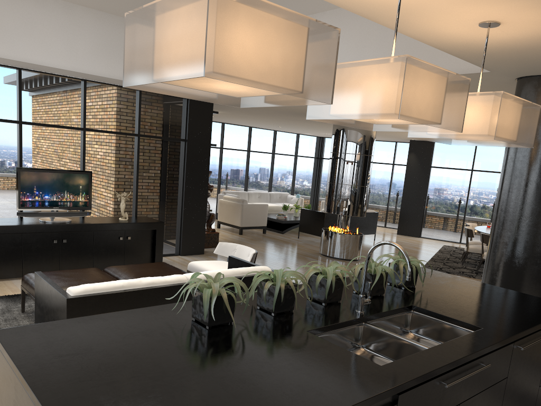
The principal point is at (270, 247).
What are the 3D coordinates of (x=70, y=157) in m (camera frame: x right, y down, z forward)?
(-2.96, -1.34, 6.90)

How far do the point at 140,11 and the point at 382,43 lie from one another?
384cm

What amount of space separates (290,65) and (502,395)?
6.53ft

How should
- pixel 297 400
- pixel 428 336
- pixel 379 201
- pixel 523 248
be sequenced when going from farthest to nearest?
pixel 379 201
pixel 523 248
pixel 428 336
pixel 297 400

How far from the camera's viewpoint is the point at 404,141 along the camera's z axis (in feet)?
47.6

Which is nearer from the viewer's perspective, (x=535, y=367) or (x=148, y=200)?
(x=535, y=367)

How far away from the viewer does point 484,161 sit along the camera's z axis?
12.5 metres

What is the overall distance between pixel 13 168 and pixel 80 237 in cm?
130

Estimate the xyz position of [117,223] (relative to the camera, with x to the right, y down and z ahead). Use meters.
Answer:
(-2.22, -0.34, 6.74)

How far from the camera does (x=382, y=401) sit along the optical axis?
1.67 m

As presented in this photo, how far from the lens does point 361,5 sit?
2.66 meters

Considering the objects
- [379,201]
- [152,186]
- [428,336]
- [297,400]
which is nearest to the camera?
[297,400]

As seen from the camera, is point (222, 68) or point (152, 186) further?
point (152, 186)

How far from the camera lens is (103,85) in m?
7.00

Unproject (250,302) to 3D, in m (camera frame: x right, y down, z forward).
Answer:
(-0.11, 0.29, 2.52)

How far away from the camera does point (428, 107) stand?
206cm

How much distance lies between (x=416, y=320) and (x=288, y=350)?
112cm

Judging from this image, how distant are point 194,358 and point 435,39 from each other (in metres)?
2.74

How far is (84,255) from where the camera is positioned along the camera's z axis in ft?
21.7

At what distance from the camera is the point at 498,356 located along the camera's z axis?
2.28 m

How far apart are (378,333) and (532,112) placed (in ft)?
5.39

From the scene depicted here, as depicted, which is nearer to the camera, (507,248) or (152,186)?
(507,248)

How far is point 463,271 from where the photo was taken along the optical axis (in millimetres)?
9096
